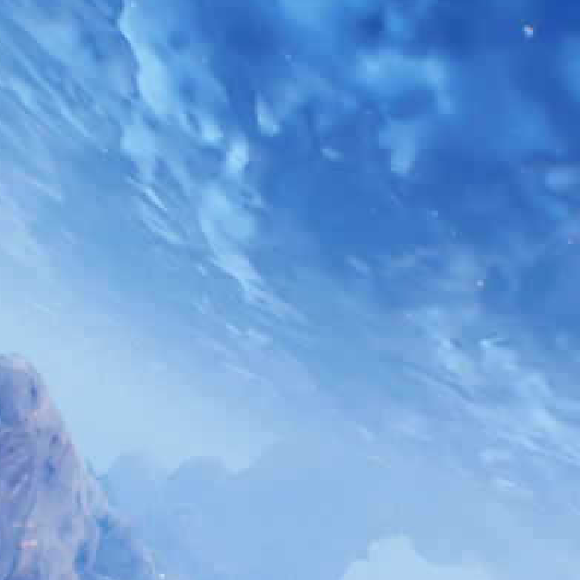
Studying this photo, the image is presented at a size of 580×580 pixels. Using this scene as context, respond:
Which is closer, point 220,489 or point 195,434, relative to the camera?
point 220,489

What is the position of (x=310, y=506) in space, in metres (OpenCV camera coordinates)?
(1.28, 13.79, 28.59)

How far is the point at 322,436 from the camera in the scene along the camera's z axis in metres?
30.5

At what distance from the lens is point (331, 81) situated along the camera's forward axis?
9.73 metres

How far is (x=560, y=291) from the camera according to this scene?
1124 centimetres

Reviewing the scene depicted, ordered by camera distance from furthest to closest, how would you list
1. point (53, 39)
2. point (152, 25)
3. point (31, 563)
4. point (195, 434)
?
point (195, 434), point (53, 39), point (152, 25), point (31, 563)

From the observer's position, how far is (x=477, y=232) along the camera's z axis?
36.1ft

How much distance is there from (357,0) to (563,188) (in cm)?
497

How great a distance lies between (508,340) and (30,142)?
1727 centimetres

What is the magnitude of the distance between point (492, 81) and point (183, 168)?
8742 millimetres

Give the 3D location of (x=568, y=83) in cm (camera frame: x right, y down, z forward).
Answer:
(429, -313, 785)

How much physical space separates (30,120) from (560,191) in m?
15.7

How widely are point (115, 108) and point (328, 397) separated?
653 inches

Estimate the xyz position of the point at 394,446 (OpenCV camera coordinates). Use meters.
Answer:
(5.76, 8.75, 25.56)

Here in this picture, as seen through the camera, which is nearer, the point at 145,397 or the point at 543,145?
the point at 543,145

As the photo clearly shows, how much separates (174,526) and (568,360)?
19.2 m

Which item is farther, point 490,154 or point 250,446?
point 250,446

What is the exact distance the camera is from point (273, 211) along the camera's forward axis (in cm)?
1385

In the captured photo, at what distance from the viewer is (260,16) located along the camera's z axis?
936cm

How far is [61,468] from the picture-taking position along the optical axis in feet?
33.0

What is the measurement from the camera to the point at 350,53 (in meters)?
9.11

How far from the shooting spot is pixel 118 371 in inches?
1825

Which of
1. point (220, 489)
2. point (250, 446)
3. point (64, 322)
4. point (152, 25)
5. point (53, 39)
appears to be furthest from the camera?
point (250, 446)
